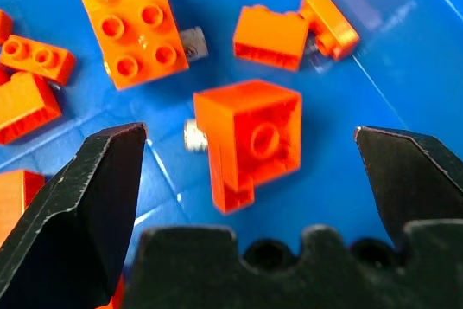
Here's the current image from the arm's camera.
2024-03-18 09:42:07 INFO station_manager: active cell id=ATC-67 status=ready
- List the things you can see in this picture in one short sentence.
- There are several orange toy bricks, a few small silvery pieces, a blue surface with pale lines and a black gripper.
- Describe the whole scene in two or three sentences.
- A black gripper reaches over a shiny blue surface crossed by pale lines. One orange toy brick sits between its fingers, with a small silvery piece beside it. More orange bricks lie scattered towards the top and left.
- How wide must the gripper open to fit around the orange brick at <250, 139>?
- 0.035 metres
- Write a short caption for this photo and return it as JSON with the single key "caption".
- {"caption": "Orange toy bricks on a blue surface, seen between black gripper fingers"}
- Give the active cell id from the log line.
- The active cell id is ATC-67.
